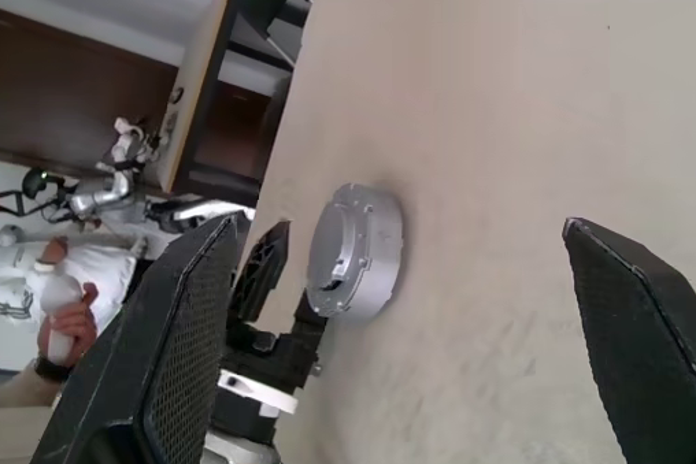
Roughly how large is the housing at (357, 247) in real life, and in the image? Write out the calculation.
True span ≈ 8.8 cm
Opposite edges: (345, 321), (367, 186)
Span in pixels = √((367 - 345)² + (321 - 186)²) = 137 px
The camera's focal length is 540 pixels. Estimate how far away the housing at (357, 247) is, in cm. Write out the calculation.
Depth = focal length · true span / span in pixels = 540 · 8.8 / 137 = 34.7 cm
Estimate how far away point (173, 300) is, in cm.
7.5
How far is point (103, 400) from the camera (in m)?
0.06
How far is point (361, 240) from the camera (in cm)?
33.6
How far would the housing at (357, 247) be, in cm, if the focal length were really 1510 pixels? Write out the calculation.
Depth = focal length · true span / span in pixels = 1510 · 8.8 / 137 = 97.0 cm
